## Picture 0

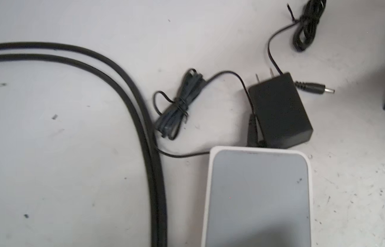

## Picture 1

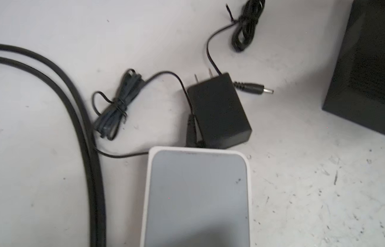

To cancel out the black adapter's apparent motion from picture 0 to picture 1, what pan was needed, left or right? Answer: left
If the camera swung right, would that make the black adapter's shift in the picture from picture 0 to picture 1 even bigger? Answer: yes
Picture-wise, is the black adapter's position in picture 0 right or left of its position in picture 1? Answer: right
